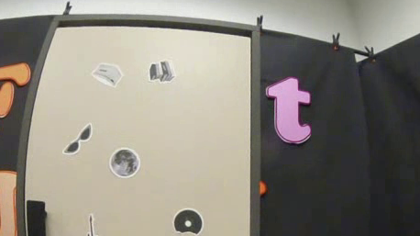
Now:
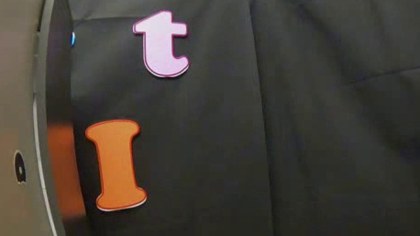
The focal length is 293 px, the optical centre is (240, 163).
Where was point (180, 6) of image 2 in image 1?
[303, 74]
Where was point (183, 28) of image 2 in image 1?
[308, 97]
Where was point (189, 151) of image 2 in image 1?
[307, 212]
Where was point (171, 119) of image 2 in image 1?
[294, 183]
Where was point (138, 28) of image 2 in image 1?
[269, 92]
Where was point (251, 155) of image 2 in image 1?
[357, 219]
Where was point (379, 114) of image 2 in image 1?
out of view
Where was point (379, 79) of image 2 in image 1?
out of view
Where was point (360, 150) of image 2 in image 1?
out of view
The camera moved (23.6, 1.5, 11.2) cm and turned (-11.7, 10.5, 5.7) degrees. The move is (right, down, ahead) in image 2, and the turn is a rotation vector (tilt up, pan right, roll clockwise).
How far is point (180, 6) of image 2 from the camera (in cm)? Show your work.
In image 1: (303, 74)
Lens distortion: too large to triangulate
Estimated depth ≈ 98.7 cm
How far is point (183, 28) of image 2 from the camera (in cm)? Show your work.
In image 1: (308, 97)
Lens distortion: too large to triangulate
Estimated depth ≈ 99.0 cm
